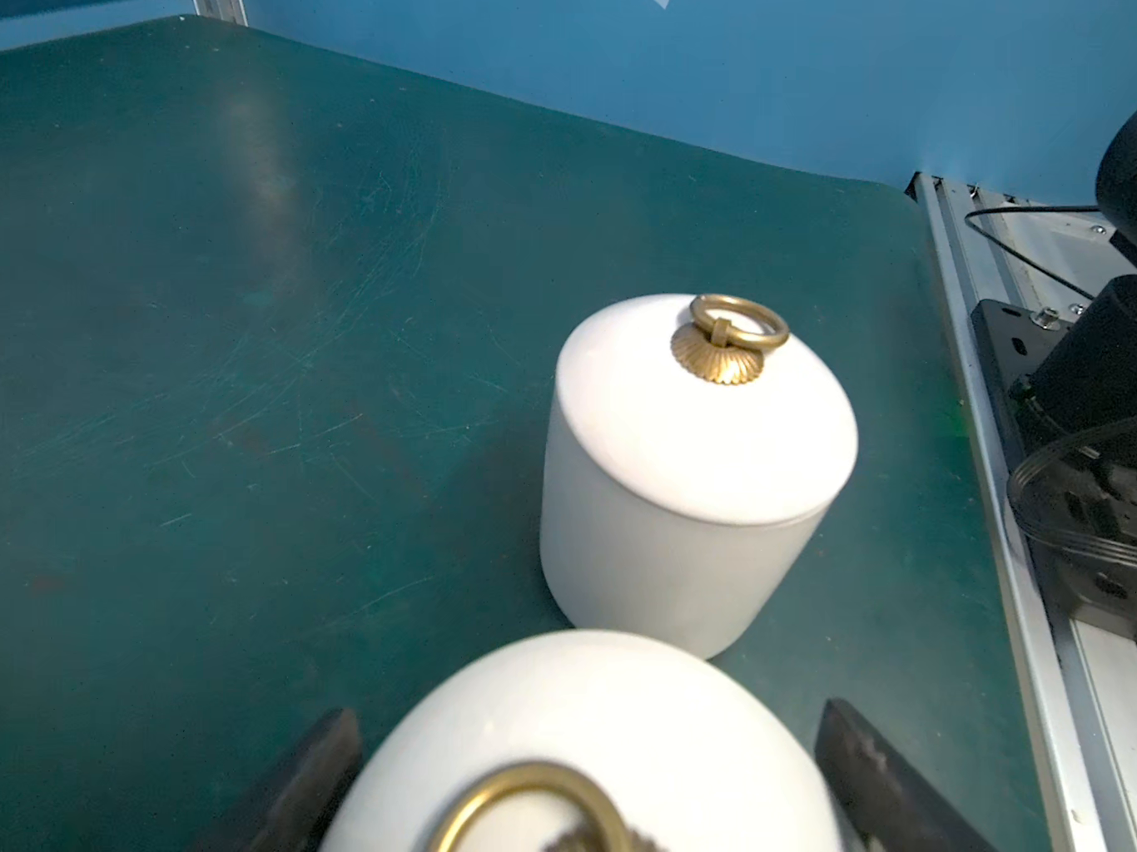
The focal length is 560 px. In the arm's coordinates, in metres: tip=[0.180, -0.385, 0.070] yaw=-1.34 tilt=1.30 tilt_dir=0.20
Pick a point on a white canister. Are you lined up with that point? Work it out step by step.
White canister: at (704, 423)
Going straight down, the gripper lands at: (555, 820)
Gap right in the image ~ 0.024 m
Gap up in the image ~ 0.051 m
Image right, in the arm's axes = (cos(yaw), sin(yaw)) = (cos(-1.34), sin(-1.34)) = (0.229, -0.973)
Image up, in the arm's axes = (-sin(yaw), cos(yaw)) = (0.973, 0.229)
Move = gap right * image right + gap up * image up = 0.024 * (0.229, -0.973) + 0.051 * (0.973, 0.229) = (0.055, -0.012) m
New position = tip + move = (0.180, -0.385) + (0.055, -0.012) = (0.235, -0.397) m
Distance to move = sqrt(0.055**2 + (-0.012)**2) = 0.056 m
Lined up (within 0.02 m)? 0.056 >= 0.02, so no
